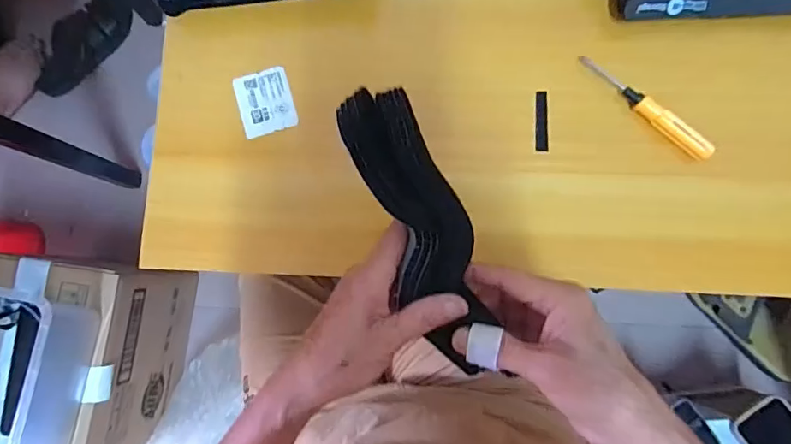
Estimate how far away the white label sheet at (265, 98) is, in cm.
43.9
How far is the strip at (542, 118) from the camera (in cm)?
41.4
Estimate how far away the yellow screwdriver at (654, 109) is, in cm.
40.1
